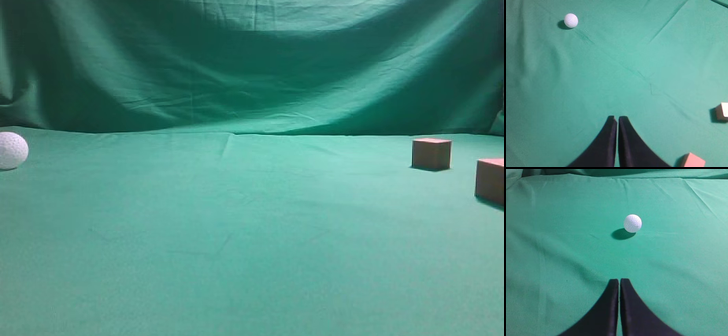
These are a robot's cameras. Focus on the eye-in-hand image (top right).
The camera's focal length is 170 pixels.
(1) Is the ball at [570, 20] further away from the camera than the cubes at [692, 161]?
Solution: Yes
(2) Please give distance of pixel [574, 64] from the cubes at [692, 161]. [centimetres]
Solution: 35.8 centimetres
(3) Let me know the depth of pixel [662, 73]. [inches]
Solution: 17.7 inches
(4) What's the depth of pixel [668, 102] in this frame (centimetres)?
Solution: 41.1 centimetres
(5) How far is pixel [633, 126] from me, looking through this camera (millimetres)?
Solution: 387 millimetres
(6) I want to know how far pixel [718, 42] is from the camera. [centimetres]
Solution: 48.9 centimetres
